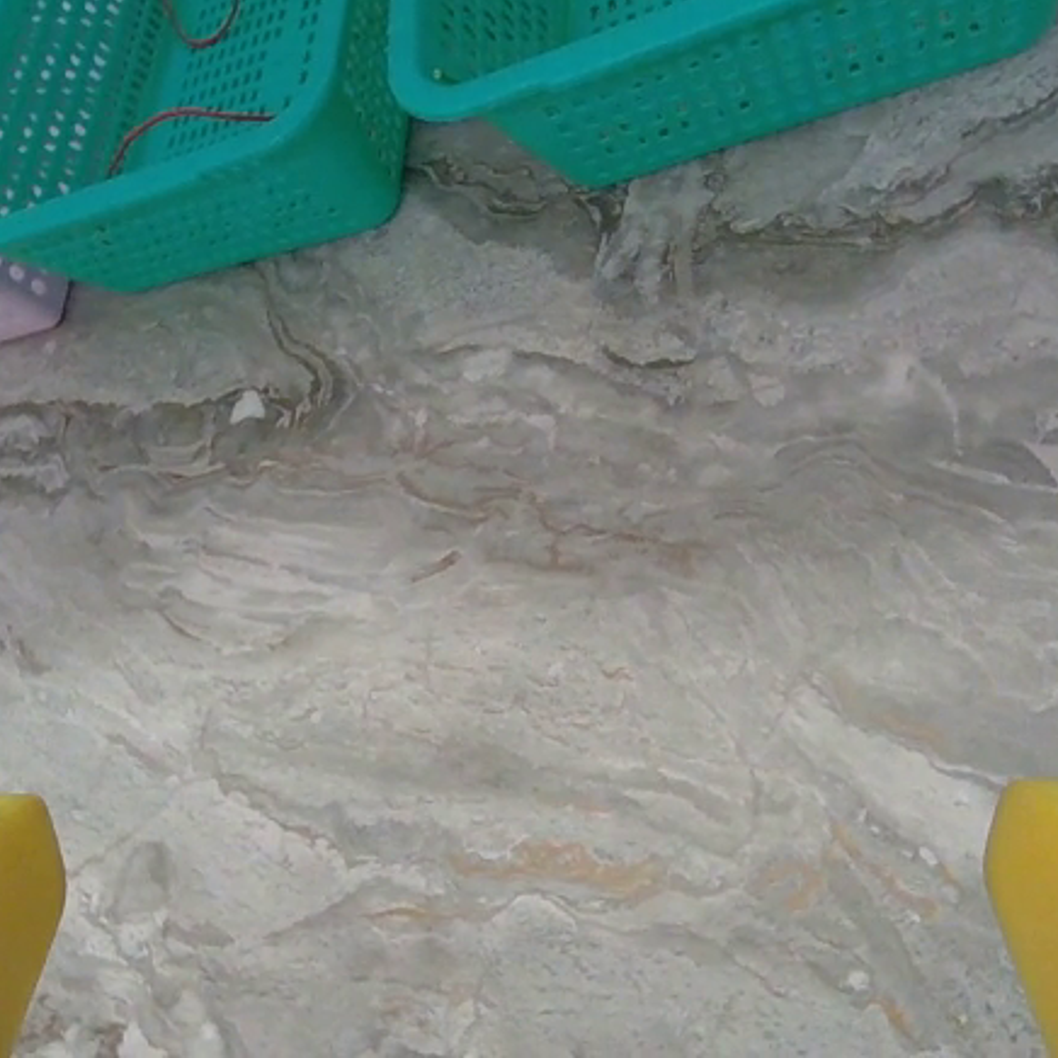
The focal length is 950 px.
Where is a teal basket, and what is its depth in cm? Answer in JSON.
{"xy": [627, 49], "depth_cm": 30.7}
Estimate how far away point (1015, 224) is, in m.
0.336
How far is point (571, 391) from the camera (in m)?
0.393
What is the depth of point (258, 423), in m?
0.465
